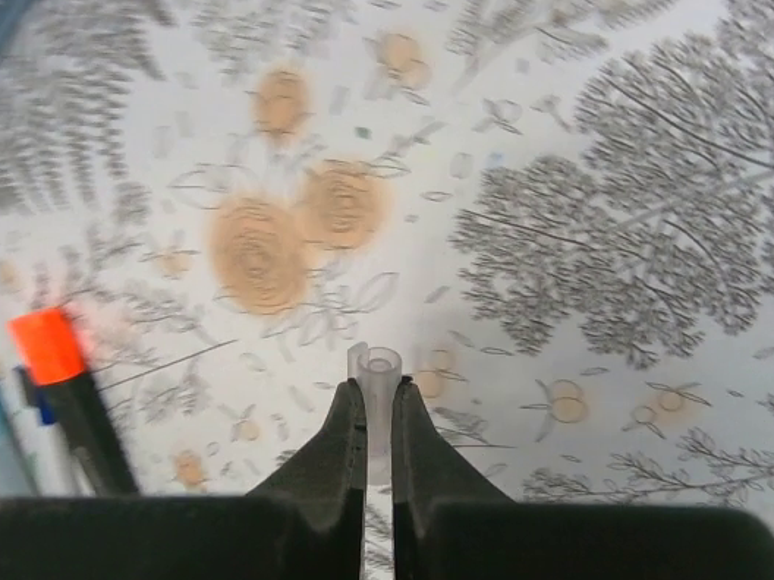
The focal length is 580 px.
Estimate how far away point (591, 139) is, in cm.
15.5
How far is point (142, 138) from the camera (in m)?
0.218
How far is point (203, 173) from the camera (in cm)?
21.1
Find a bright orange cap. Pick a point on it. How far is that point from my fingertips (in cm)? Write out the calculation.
Where the fingertips would meet: at (383, 395), depth ≈ 14.9 cm
Bright orange cap: at (44, 336), depth ≈ 26.0 cm
Forward = object depth − fingertip depth = 26.0 − 14.9 = 11.1 cm
Right of the fingertips ≈ -15.5 cm
Down from the fingertips ≈ -1.2 cm
Total distance = √(forward² + right² + down²) = √(11.1² + (-15.5)² + (-1.2)²) = 19.1 cm
